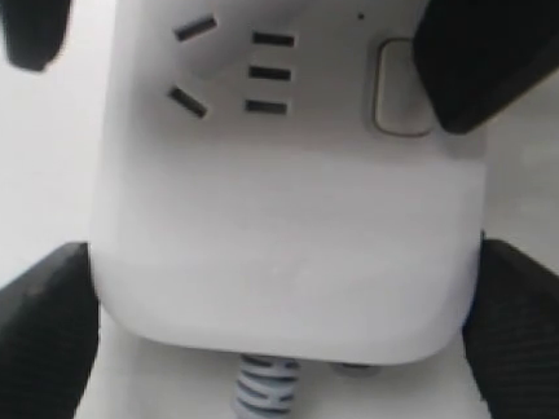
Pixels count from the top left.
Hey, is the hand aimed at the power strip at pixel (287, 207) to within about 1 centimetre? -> No.
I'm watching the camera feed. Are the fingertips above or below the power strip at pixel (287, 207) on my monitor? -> Below.
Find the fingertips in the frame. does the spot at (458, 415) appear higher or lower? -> Lower.
